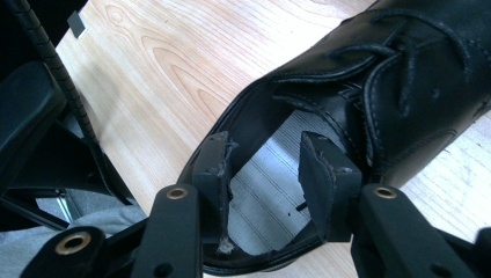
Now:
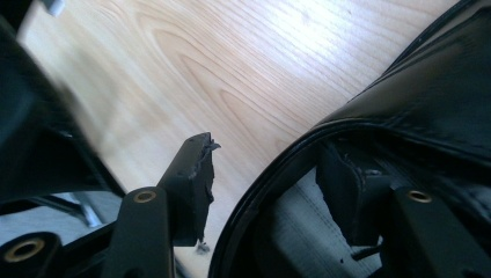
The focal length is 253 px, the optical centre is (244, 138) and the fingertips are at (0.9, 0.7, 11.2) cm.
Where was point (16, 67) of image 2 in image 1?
[45, 66]
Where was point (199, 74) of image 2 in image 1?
[184, 79]
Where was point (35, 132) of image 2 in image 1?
[46, 124]
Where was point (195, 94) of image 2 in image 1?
[179, 93]
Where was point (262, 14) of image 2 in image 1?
[231, 34]
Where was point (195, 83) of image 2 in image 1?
[180, 86]
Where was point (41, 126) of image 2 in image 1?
[52, 120]
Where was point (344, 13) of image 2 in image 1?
[288, 33]
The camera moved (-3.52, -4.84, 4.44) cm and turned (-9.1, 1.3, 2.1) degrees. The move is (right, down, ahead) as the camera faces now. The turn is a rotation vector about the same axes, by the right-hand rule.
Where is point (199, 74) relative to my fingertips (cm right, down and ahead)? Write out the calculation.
Same point in image 1: (184, 79)
Lens distortion: small
Corrected for the turn = (184, 79) rotated by (9.1, -1.3, -2.1) degrees = (172, 37)
Shift in y = 37 − 74 = -37 px
Pixels from centre = 37 − 138 = -101 px
Depth = (focal length × move down − pixels from centre × move ahead) ÷ shift = (253 × (-4.84) − (-101) × 4.44) ÷ (-37) = (-1224.52 − (-448.44)) ÷ (-37) = -776.08 ÷ (-37) = 21.0 cm
Right of the camera = (x − centre x) × depth ÷ focal length = (199 − 244) × 21.0 ÷ 253 = -3.7 cm
Down from the camera = (y − centre y) × depth ÷ focal length = (74 − 138) × 21.0 ÷ 253 = -5.3 cm
Offset = (right, down, depth) − fingertips = (-3.7, -5.3, 21.0) − (0.9, 0.7, 11.2) = (-4.6, -6.0, 9.8) cm
Would the fingertips close on that exact spot? no
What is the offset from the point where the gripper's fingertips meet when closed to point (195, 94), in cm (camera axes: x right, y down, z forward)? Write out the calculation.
Same point in image 1: (179, 93)
Lens distortion: small
Corrected for the turn = (179, 93) rotated by (9.1, -1.3, -2.1) degrees = (168, 52)
Shift in y = 52 − 94 = -42 px
Pixels from centre = 52 − 138 = -86 px
Depth = (focal length × move down − pixels from centre × move ahead) ÷ shift = (253 × (-4.84) − (-86) × 4.44) ÷ (-42) = (-1224.52 − (-381.84)) ÷ (-42) = -842.68 ÷ (-42) = 20.1 cm
Right of the camera = (x − centre x) × depth ÷ focal length = (195 − 244) × 20.1 ÷ 253 = -3.9 cm
Down from the camera = (y − centre y) × depth ÷ focal length = (94 − 138) × 20.1 ÷ 253 = -3.5 cm
Offset = (right, down, depth) − fingertips = (-3.9, -3.5, 20.1) − (0.9, 0.7, 11.2) = (-4.8, -4.2, 8.9) cm
Would the fingertips close on that exact spot? no
